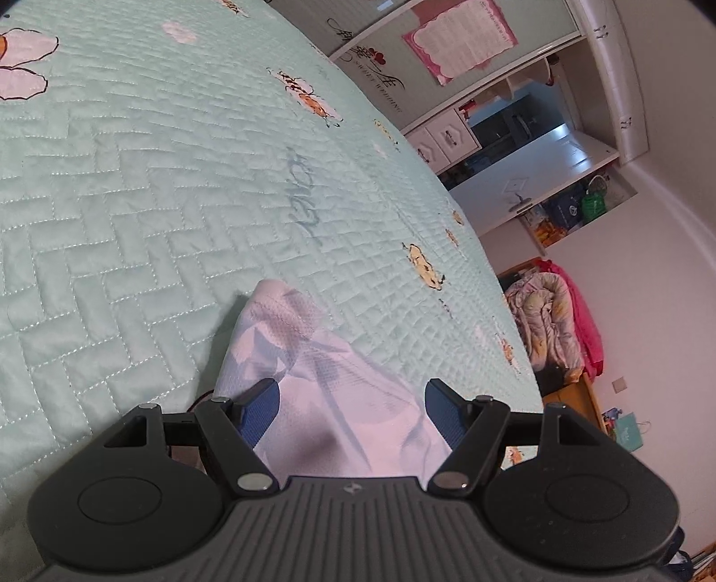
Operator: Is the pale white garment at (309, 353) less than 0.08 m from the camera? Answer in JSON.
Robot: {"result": false}
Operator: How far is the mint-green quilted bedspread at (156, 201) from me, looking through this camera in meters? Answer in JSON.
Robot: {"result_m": 0.154}
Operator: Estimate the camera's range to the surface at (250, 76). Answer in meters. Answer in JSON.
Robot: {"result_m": 0.331}
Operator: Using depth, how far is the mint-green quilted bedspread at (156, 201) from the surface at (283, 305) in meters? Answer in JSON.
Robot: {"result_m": 0.094}
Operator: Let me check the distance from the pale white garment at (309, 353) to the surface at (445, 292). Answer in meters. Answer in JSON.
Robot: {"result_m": 0.400}
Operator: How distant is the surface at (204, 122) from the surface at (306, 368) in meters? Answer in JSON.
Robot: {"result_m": 0.204}
